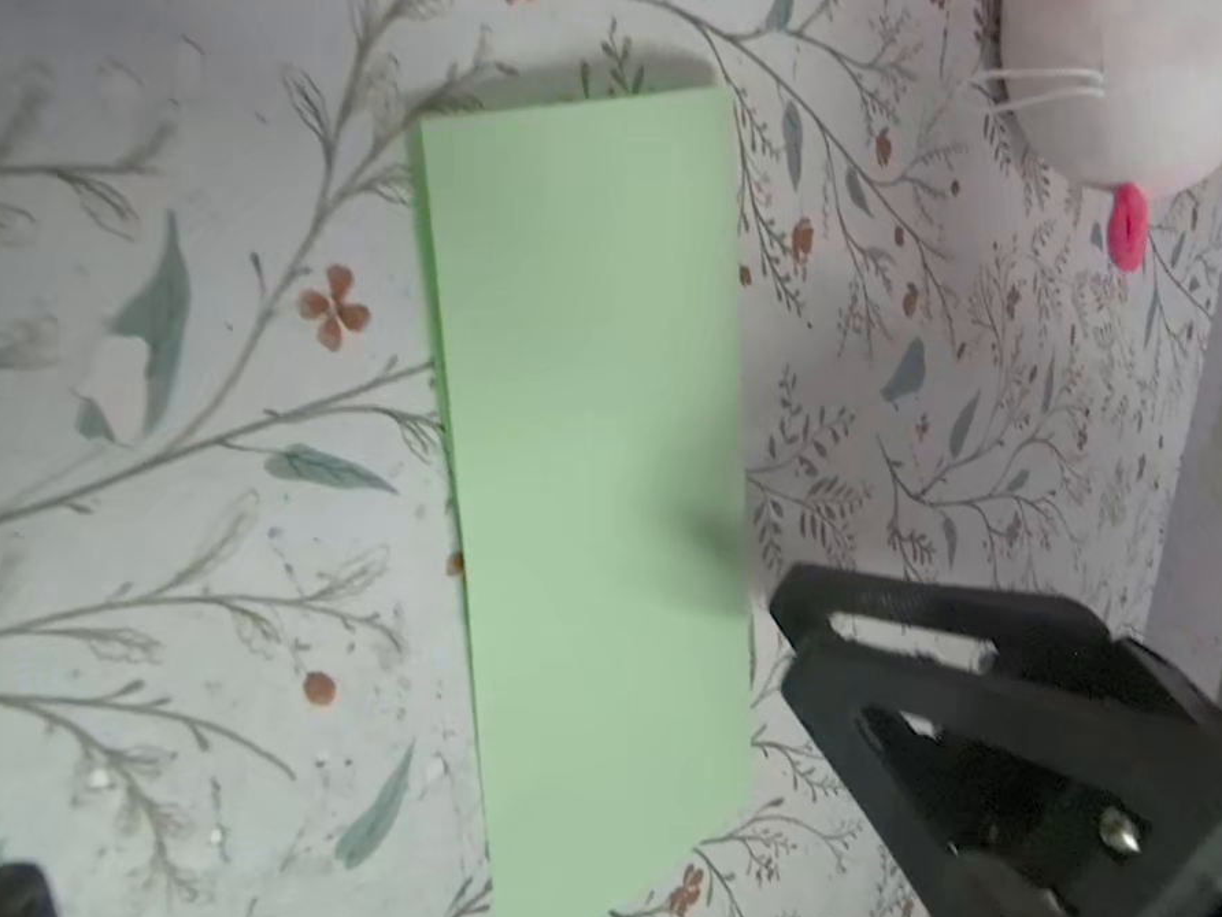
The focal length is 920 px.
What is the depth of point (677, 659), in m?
0.259
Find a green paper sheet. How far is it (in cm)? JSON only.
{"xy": [578, 203], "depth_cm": 20.8}
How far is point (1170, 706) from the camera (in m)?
0.196
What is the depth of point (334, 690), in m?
0.181
